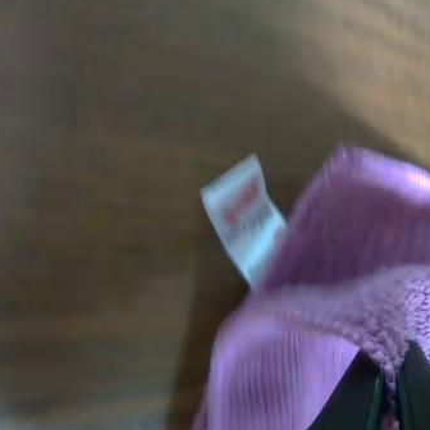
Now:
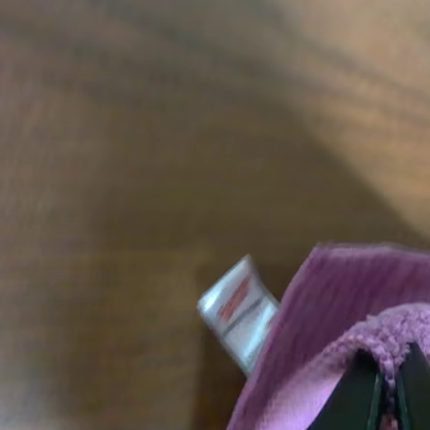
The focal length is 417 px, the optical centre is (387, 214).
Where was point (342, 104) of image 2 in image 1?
[374, 11]
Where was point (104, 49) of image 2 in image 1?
out of view
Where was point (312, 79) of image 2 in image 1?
out of view
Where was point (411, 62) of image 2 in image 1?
out of view
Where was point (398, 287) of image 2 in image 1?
[418, 215]
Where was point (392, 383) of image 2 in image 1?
on the gripper
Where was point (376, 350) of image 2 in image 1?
on the gripper
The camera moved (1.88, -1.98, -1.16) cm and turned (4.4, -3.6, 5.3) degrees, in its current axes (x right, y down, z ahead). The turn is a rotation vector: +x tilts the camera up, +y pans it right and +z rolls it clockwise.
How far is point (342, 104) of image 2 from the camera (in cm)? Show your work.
Match in image 1: (374, 11)
Lens distortion: small
With the camera's turn undone = (374, 11) rotated by (-4.4, 3.6, -5.3) degrees = (384, 50)
Shift in y = 50 - 104 = -54 px
Pixels from centre = 50 - 214 = -164 px
Depth = (focal length × move down - pixels from centre × move ahead) / shift = (417 × (-1.98) - (-164) × (-1.16)) / (-54) = (-825.66 - 190.24) / (-54) = -1015.9 / (-54) = 18.8 cm
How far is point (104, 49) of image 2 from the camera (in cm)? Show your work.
Match in image 1: out of view, so can't triangulate
Depth by eye ≈ 13.9 cm
